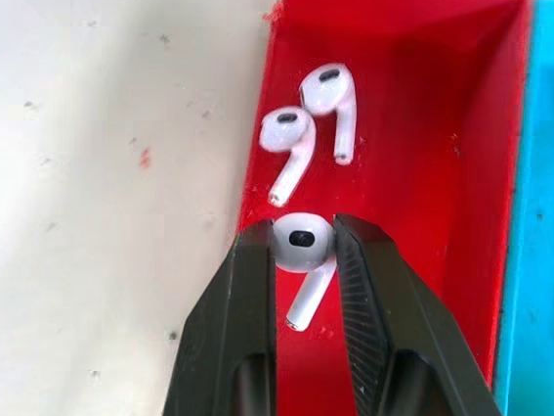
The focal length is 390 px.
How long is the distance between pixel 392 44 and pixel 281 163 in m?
0.06

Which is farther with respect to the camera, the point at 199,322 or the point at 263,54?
the point at 263,54

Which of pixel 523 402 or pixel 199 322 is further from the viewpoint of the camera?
pixel 523 402

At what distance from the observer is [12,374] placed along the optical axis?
145mm

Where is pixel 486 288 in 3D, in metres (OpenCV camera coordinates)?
(0.060, 0.023, 0.110)

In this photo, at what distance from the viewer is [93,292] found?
0.15 m

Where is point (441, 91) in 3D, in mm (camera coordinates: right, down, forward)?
(61, -43, 140)

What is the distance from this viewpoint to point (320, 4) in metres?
0.13

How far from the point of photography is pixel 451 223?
0.446ft

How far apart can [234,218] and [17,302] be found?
0.289 ft

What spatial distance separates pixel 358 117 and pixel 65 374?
0.14 metres

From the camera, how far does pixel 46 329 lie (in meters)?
0.15

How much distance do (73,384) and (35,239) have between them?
56 mm

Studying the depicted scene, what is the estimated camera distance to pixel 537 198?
0.14 metres

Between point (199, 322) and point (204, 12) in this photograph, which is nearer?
point (199, 322)

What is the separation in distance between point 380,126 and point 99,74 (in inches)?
4.43

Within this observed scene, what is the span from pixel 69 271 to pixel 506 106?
0.528 feet

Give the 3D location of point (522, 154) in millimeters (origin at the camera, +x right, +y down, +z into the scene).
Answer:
(80, -18, 124)

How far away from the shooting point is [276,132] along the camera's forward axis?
128 mm

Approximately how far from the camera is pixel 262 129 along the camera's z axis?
0.13 metres

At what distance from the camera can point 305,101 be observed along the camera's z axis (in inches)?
5.17
